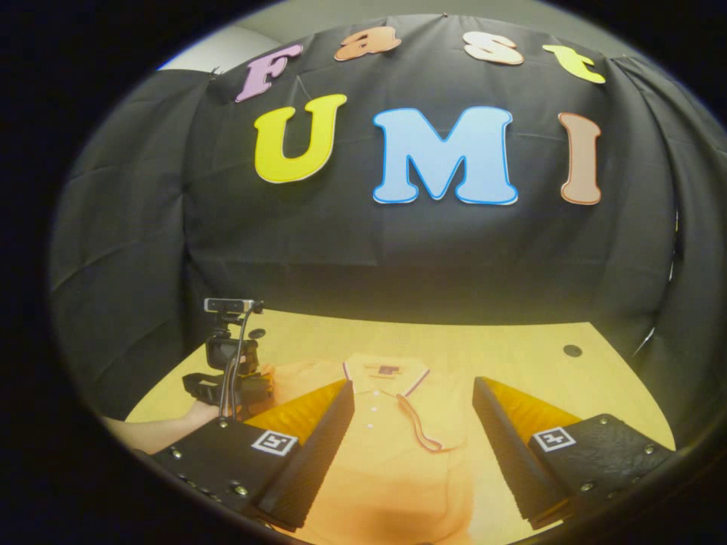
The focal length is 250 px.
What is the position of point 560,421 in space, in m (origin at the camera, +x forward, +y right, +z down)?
(0.058, 0.082, 0.077)

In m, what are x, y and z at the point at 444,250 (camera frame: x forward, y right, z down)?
(0.561, 0.197, -0.061)

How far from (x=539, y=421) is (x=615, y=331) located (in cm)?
82.4

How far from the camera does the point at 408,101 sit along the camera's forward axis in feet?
1.49

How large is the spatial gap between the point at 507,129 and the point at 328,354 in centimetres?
75.1

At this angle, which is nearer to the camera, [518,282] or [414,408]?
[414,408]

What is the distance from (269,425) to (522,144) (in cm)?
67.3

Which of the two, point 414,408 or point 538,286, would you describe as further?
point 538,286

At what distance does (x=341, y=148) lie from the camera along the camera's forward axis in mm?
553

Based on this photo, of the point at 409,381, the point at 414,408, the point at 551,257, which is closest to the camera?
the point at 414,408

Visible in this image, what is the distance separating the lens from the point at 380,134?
0.51m

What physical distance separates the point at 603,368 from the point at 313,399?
619 millimetres

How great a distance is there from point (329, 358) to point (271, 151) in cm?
67.1

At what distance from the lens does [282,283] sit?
74.7cm

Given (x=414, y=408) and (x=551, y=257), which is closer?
(x=414, y=408)

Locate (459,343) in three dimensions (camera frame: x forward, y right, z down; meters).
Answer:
(0.528, 0.227, 0.197)

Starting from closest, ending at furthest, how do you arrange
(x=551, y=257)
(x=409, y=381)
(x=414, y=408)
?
1. (x=414, y=408)
2. (x=409, y=381)
3. (x=551, y=257)

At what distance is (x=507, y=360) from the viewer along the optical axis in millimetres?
432

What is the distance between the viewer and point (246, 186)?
674mm

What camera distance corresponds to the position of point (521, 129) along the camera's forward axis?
38.6 cm

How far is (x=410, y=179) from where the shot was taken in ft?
1.74

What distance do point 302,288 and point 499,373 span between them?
59.7 centimetres

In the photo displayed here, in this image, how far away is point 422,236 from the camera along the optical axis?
0.57 m
